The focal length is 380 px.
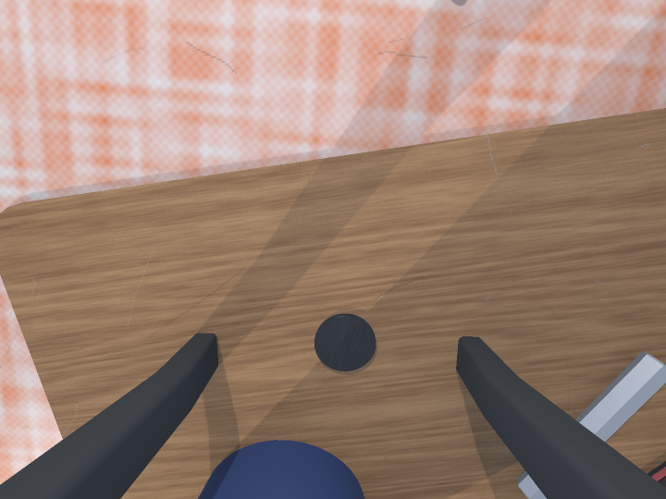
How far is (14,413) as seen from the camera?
137 mm

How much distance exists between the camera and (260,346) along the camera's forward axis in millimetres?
126

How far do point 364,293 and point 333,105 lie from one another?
2.24 inches

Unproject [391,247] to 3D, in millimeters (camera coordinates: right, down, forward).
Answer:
(18, -1, 117)

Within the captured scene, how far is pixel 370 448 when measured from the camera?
0.14 meters

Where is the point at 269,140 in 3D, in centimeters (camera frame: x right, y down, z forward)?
(-1.9, -3.2, 11.2)

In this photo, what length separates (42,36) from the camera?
10.6cm

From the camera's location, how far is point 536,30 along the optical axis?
0.341ft

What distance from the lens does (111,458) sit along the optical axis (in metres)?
0.07

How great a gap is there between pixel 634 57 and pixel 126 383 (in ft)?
0.60

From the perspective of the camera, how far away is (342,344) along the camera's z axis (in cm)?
12.3

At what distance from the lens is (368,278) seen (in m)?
0.12
